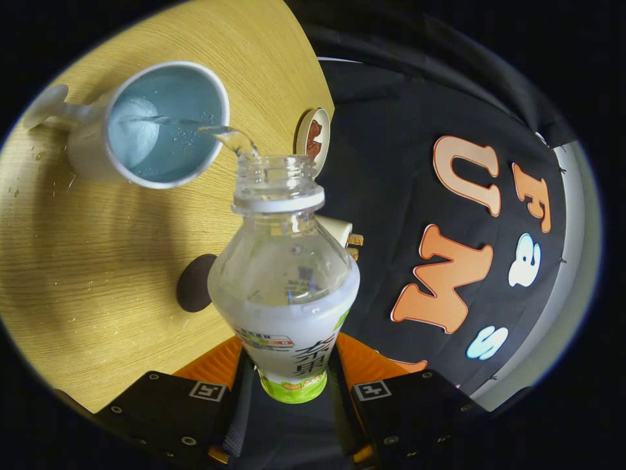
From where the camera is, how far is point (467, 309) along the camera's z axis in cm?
55.2

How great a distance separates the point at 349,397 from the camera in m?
0.064

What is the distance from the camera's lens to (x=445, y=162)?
61.1cm

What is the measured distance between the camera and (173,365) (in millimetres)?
260

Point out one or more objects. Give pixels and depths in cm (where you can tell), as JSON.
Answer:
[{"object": "dark round coaster", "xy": [193, 284], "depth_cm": 29.2}, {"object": "desk", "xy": [84, 274]}, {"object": "bottle", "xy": [284, 281], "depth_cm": 7.0}, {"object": "cup", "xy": [154, 130], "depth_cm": 13.9}, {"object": "thin clear stream", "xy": [220, 134]}]

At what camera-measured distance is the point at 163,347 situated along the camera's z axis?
23.3 cm

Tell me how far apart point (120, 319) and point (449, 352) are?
932 mm

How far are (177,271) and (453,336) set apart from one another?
0.842m

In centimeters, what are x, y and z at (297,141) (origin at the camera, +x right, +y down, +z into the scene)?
(-3.2, -25.9, 47.4)

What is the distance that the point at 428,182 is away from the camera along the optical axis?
2.039 ft

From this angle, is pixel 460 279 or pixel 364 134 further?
pixel 364 134

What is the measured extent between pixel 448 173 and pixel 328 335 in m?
0.762

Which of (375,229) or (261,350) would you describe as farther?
(375,229)

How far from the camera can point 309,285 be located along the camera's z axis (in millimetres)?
71

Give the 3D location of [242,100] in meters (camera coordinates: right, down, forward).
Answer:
(-0.103, -0.245, 0.259)

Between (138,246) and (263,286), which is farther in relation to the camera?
(138,246)

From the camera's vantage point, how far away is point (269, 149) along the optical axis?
40.1cm

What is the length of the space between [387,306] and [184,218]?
0.618 meters
